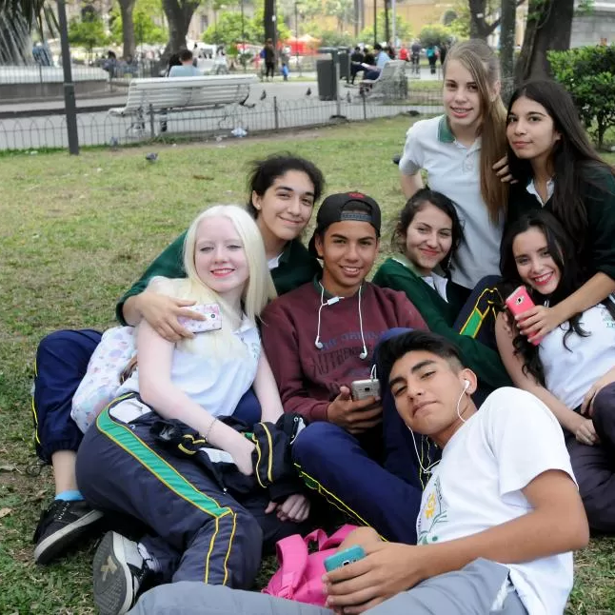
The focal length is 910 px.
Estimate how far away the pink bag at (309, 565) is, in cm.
291.2
